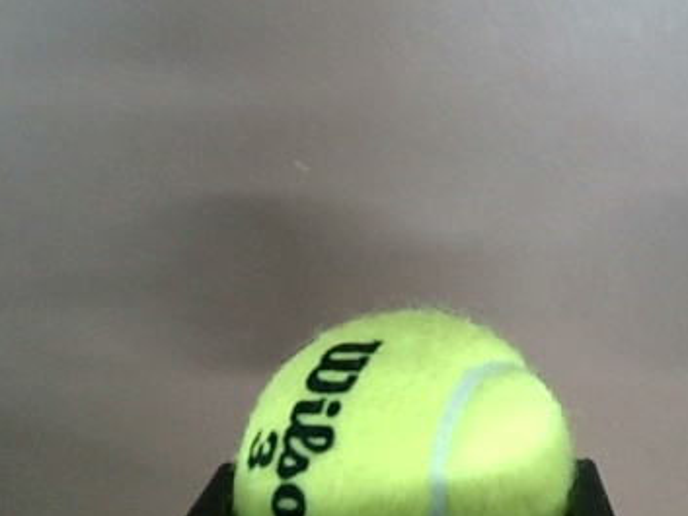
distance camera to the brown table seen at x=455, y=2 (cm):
24.6
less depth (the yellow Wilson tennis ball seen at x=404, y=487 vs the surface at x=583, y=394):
yellow Wilson tennis ball seen at x=404, y=487
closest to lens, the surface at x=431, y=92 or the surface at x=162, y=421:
surface at x=431, y=92
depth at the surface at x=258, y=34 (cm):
25.7
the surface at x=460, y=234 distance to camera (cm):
27.3
